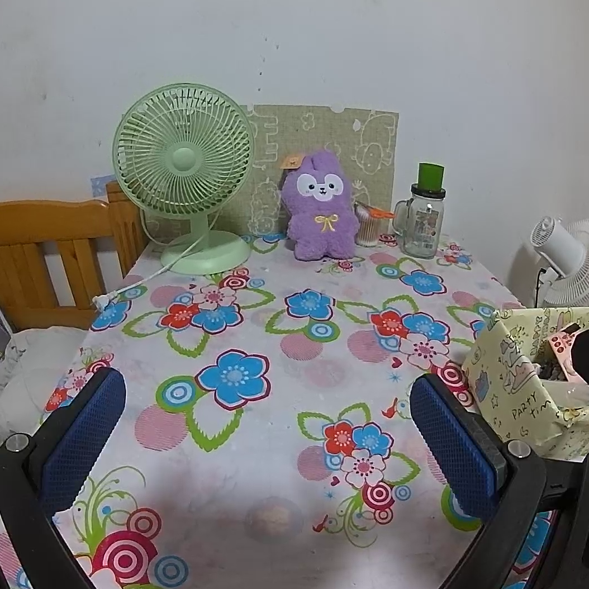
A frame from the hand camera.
If the gripper were lined up over the green desk fan but meant to reach the green lid, which way should it shift in the image, left or right? Answer in JSON.
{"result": "right"}

Pushing the green lid leftward: does that bring it nearer the image centre? Answer in JSON.
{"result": "yes"}

